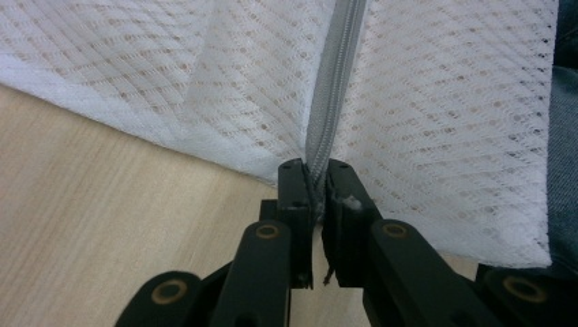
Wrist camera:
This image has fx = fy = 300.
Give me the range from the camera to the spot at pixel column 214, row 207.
118 mm.
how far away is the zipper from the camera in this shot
113 mm.
